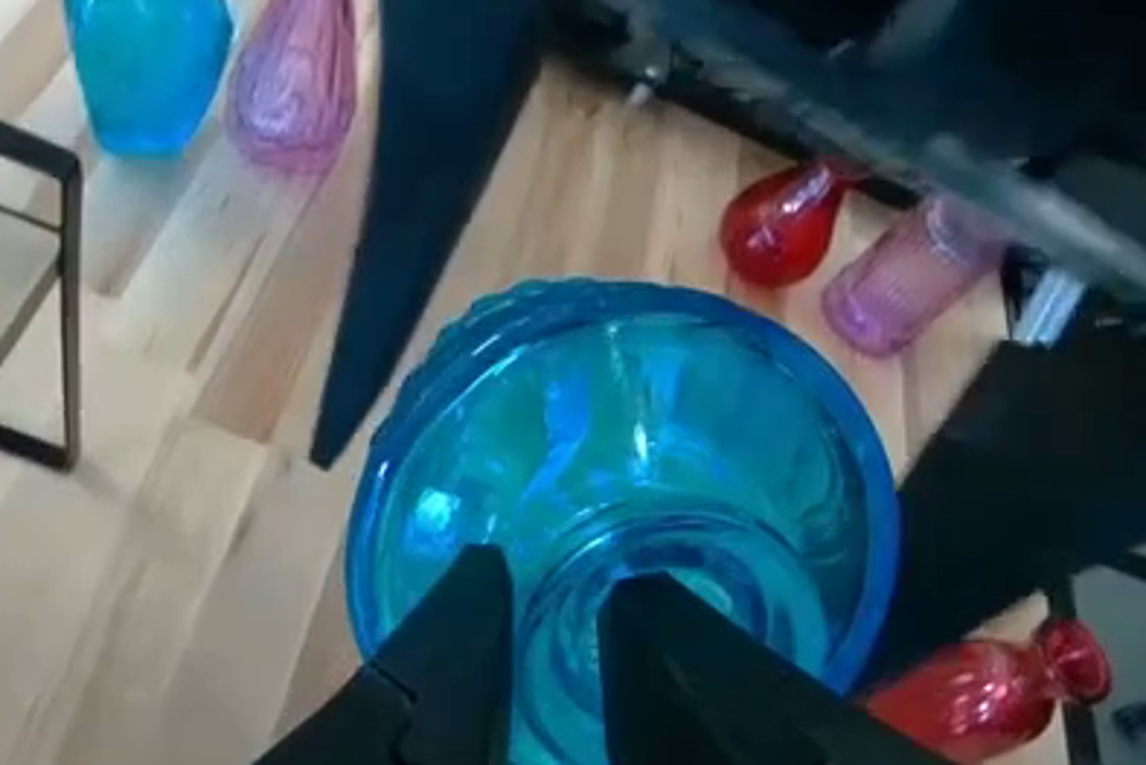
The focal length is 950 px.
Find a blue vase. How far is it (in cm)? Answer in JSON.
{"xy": [143, 1], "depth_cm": 41.2}
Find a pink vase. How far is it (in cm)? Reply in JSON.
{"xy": [292, 71], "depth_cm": 47.8}
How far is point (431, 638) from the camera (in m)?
0.080
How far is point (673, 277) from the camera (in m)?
0.580
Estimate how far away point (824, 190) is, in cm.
55.4
